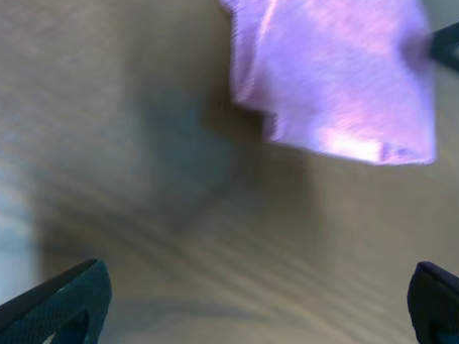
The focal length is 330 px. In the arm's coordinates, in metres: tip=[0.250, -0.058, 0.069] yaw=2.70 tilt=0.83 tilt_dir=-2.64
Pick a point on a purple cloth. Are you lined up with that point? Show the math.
Purple cloth: pixel (331, 65)
Where the gripper would land if it went straight down: (165, 254)
Offset right in the picture ≈ 0.090 m
Offset up in the picture ≈ 0.116 m
Picture right, in the arm's axes = (cos(yaw), sin(yaw)) = (cos(2.70), sin(2.70)) = (-0.904, 0.427)
Picture up, in the arm's axes = (-sin(yaw), cos(yaw)) = (-0.427, -0.904)
Move = offset right * picture right + offset up * picture up = 0.090 * (-0.904, 0.427) + 0.116 * (-0.427, -0.904) = (-0.131, -0.066) m
New position = tip + move = (0.250, -0.058) + (-0.131, -0.066) = (0.119, -0.124) m
Distance to move = sqrt((-0.131)^2 + (-0.066)^2) = 0.147 m
Lined up (within 0.02 m)? 0.147 >= 0.02, so no
